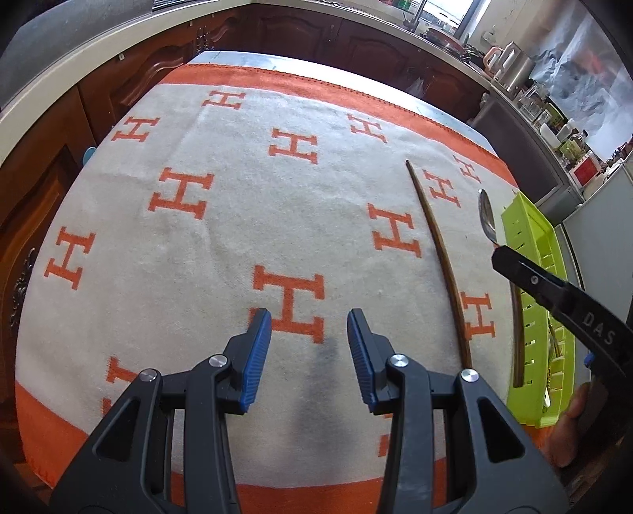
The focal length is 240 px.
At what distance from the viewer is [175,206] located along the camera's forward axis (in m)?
0.157

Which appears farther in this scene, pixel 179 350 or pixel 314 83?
pixel 314 83

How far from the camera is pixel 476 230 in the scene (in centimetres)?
23.3

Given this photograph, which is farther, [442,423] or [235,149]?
[235,149]

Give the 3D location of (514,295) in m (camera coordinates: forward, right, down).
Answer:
(0.204, 0.236, 0.055)

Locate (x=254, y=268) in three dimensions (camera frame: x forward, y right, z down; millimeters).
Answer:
(152, -36, 13)

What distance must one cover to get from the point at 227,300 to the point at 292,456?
0.339 ft

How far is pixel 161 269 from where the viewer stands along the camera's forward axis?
0.134 metres

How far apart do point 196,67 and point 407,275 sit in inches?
15.78

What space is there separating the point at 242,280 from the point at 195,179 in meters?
0.092

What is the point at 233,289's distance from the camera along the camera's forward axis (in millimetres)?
142

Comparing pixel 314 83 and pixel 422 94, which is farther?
pixel 422 94

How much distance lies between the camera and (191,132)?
19.6 centimetres

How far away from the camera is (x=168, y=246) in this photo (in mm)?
142

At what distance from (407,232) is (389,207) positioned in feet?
0.089

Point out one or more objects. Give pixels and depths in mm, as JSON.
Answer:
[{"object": "chopstick", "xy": [443, 257], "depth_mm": 195}]

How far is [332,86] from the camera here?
307 millimetres

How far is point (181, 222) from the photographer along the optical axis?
15.3cm
